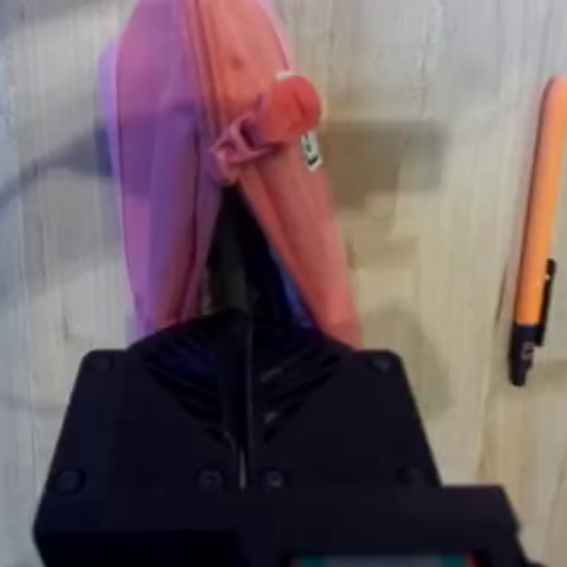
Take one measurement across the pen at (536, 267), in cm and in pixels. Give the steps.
Physical size ≈ 14.4 cm
Endpoints: (521, 384), (562, 78)
Size in the image = √((562 − 521)² + (384 − 78)²) = 309 px
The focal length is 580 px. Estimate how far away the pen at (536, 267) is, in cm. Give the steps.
Distance from the camera = focal length × physical size ÷ size in the image = 580 × 14.4 ÷ 309 = 27.0 cm
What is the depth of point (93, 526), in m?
0.11
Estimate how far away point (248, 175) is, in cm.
17.7
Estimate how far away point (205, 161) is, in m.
0.18
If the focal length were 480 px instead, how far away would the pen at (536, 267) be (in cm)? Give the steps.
Distance from the camera = focal length × physical size ÷ size in the image = 480 × 14.4 ÷ 309 = 22.4 cm
